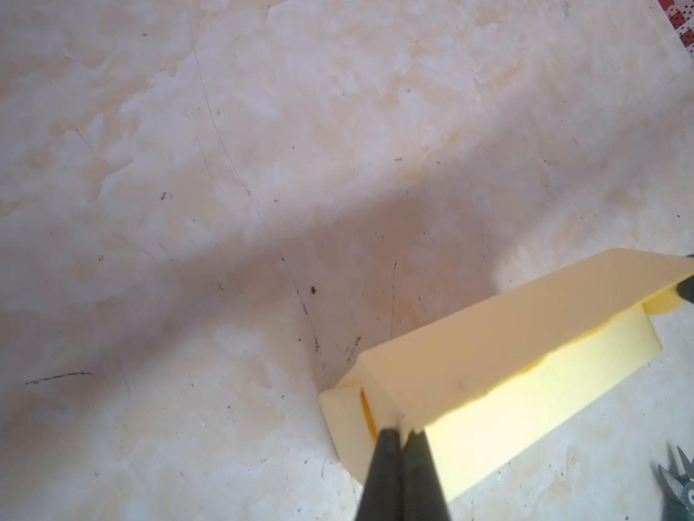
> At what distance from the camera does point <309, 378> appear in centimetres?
That's 20.6 cm.
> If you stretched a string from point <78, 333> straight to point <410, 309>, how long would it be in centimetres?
Straight line: 17.7 cm.
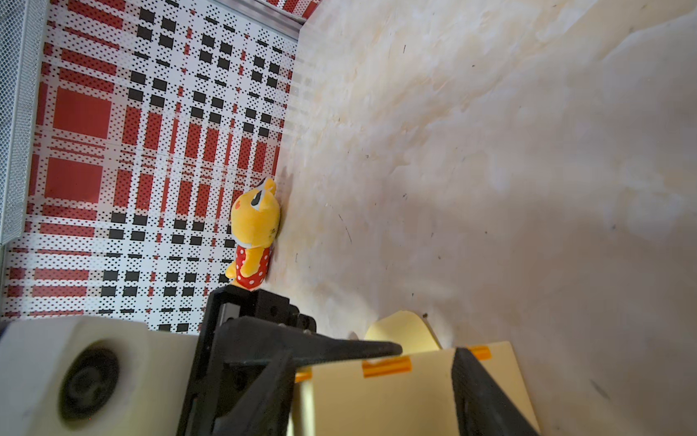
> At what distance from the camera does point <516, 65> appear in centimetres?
That's 14.2 cm.
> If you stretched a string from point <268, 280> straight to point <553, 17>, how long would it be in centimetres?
Straight line: 55.1 cm.
